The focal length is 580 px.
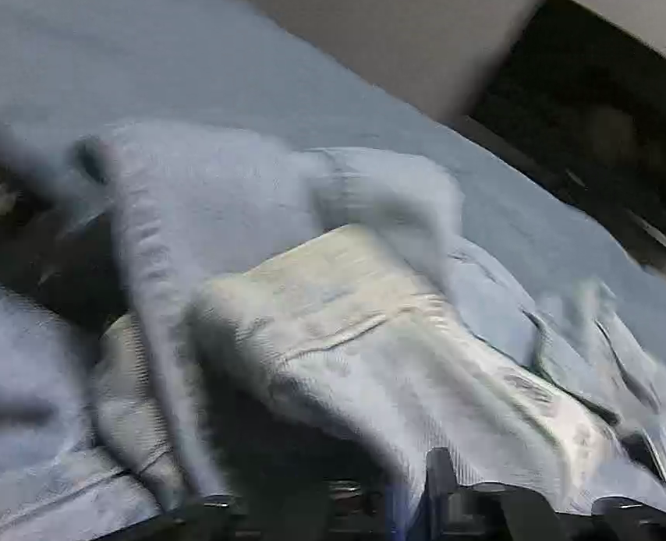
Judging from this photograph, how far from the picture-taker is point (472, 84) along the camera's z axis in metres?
1.795

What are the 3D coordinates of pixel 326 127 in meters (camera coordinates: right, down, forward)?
(-0.009, -0.148, 0.589)

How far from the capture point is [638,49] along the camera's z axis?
4.519ft

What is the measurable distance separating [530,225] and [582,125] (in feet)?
3.468

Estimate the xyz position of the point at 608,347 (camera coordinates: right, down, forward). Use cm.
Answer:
(21.5, 5.8, 41.6)

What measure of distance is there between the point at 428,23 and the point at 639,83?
0.766 m

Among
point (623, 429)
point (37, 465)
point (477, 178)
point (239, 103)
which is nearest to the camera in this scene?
point (37, 465)

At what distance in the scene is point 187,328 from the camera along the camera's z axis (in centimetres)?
19.4

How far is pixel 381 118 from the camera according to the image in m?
0.728

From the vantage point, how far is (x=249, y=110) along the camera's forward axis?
521mm

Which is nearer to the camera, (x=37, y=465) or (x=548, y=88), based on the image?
(x=37, y=465)

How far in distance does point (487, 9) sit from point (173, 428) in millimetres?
1905

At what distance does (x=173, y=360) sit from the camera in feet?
0.617

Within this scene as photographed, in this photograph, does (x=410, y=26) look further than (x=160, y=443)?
Yes

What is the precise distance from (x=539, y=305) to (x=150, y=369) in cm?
33.2

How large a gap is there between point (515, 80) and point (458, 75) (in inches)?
11.12

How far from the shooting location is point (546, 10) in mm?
1487

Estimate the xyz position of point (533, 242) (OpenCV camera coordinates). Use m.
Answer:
(0.212, -0.033, 0.595)

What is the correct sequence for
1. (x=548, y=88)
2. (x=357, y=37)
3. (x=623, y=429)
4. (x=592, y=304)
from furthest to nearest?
1. (x=357, y=37)
2. (x=548, y=88)
3. (x=592, y=304)
4. (x=623, y=429)

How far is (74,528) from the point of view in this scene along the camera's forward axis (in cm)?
14.4

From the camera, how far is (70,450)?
0.170 metres

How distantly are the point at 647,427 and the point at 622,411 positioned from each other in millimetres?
21

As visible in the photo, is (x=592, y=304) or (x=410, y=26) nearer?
(x=592, y=304)
